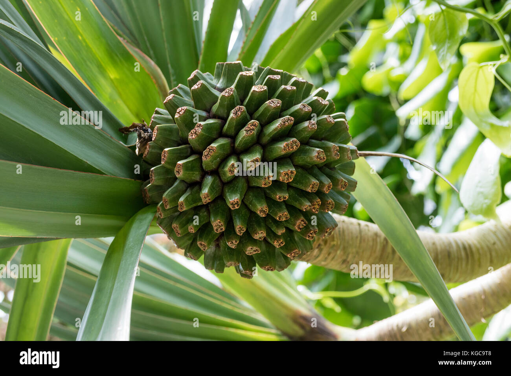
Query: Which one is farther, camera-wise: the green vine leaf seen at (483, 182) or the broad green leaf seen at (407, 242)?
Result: green vine leaf
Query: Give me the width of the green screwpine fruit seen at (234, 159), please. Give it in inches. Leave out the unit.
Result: 7.0
